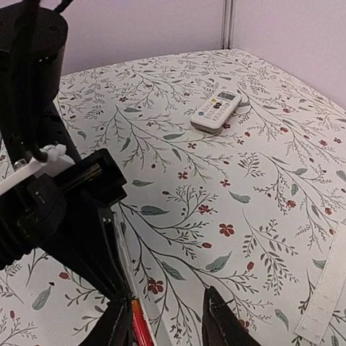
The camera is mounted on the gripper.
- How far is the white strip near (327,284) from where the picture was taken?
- Approximately 20.0 cm.
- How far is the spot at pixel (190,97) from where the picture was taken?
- Approximately 46.4 cm.
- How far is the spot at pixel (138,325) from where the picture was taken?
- Approximately 16.5 cm.
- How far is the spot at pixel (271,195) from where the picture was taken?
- Approximately 28.8 cm.
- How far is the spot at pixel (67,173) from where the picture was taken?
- Approximately 15.4 cm.
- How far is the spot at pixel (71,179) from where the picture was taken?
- Approximately 15.6 cm.
